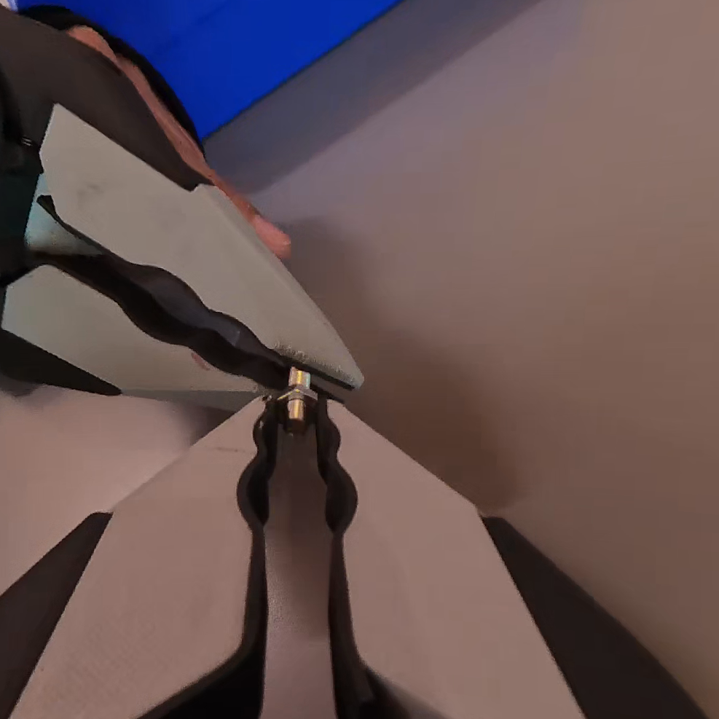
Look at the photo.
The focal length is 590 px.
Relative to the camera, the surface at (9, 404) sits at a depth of 10.8 inches.
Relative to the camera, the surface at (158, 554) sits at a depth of 3.2 inches.
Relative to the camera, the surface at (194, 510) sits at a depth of 3.6 inches.
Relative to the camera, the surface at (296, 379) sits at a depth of 5.9 inches.
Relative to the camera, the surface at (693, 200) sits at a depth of 9.5 inches.
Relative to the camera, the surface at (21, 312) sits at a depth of 6.4 inches.
